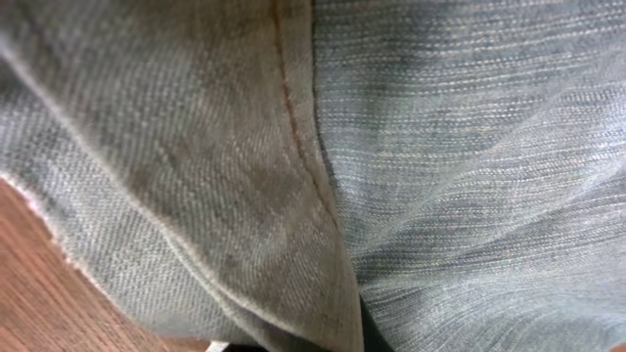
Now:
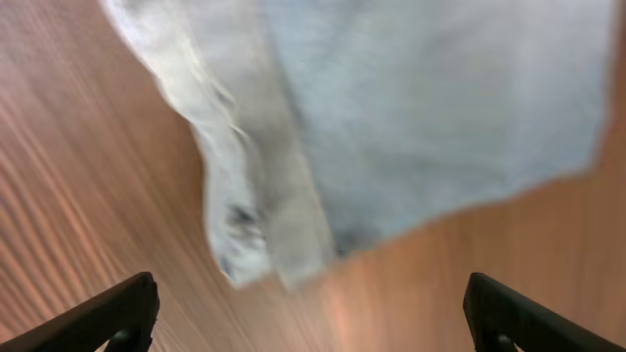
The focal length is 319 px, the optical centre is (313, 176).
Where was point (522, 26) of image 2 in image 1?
out of view
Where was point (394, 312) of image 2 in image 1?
out of view
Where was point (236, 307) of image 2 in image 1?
out of view
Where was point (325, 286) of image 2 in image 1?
out of view
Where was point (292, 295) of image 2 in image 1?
out of view
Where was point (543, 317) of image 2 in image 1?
on the gripper
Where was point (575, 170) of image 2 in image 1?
out of view
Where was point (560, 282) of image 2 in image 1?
out of view
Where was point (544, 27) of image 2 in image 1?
out of view
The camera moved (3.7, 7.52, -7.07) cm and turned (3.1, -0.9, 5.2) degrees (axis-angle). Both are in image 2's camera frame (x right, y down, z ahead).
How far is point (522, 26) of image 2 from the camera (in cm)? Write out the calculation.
In image 1: out of view, so can't triangulate
Depth: about 22.8 cm
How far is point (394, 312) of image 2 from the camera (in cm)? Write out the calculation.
In image 1: out of view, so can't triangulate
Depth: about 29.2 cm
